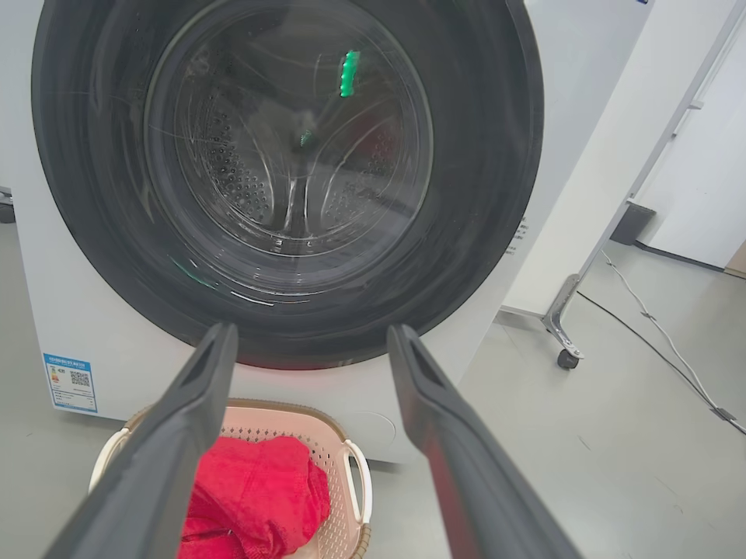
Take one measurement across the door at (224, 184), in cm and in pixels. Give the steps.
Physical size ≈ 47.4 cm
Opposite edges: (49, 184), (532, 184)
Size in pixels = 532 − 49 = 483 px
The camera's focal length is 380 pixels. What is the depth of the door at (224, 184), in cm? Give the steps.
Depth = focal length × physical size ÷ size in pixels = 380 × 47.4 ÷ 483 = 37.3 cm
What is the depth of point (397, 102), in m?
0.373
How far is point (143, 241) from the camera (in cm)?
41.6
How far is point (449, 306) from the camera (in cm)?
41.5
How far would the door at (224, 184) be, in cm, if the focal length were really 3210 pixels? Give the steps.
Depth = focal length × physical size ÷ size in pixels = 3210 × 47.4 ÷ 483 = 315.0 cm
